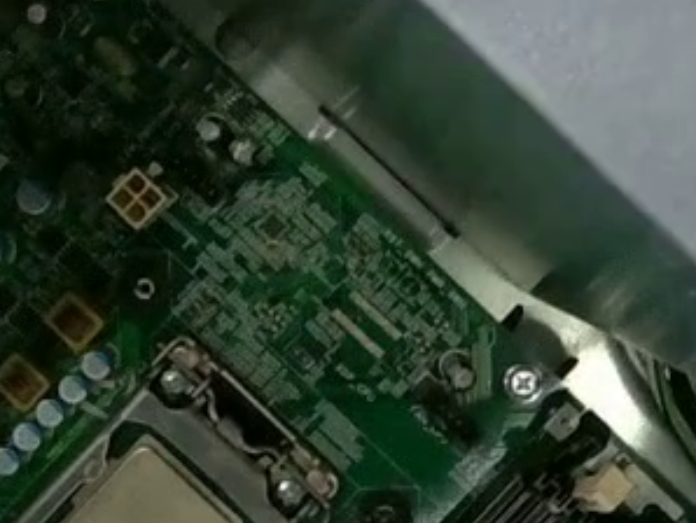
measured depth of point 211,351 (inches): 8.4
camera-to-cpu at 131,521 distance (inches): 8.2
point 596,43–point 372,274 distance (inches): 5.7
point 454,50 distance from viewpoint (inches): 2.9
distant one of point 596,43, point 372,274: point 372,274
